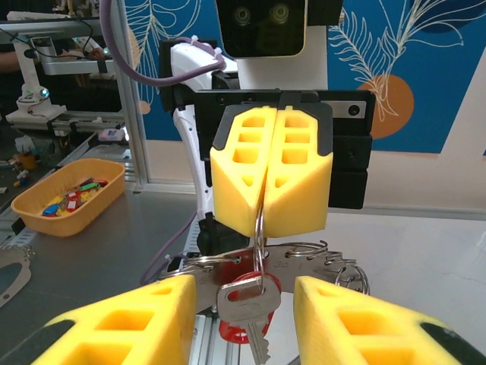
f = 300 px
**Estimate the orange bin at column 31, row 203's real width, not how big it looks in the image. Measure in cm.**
25.0 centimeters.

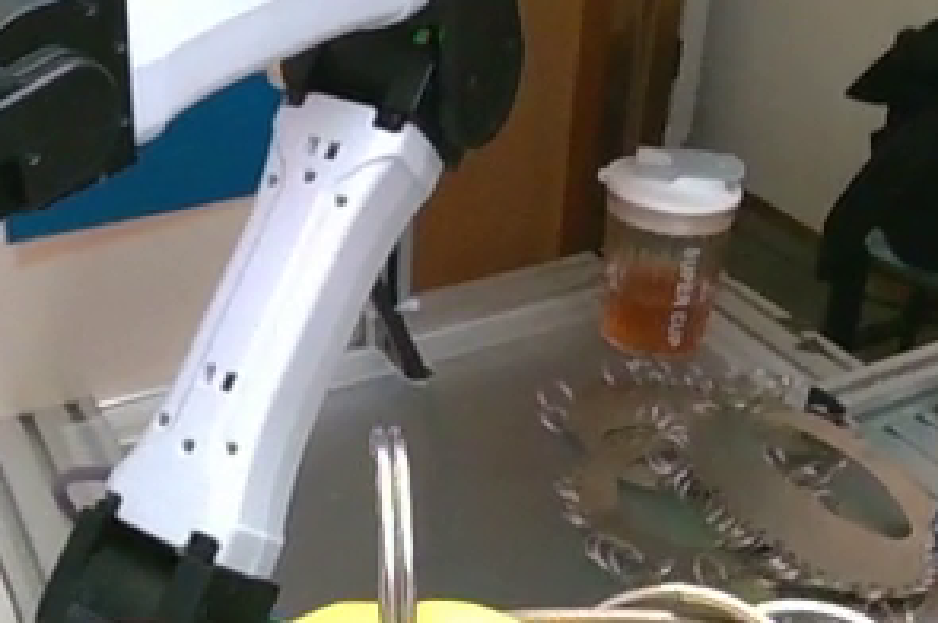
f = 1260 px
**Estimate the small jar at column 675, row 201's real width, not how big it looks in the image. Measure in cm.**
8.0 centimeters.

